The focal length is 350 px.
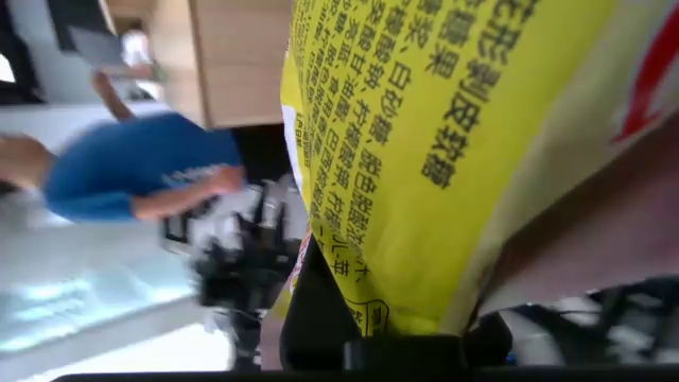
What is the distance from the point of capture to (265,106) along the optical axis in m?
0.862
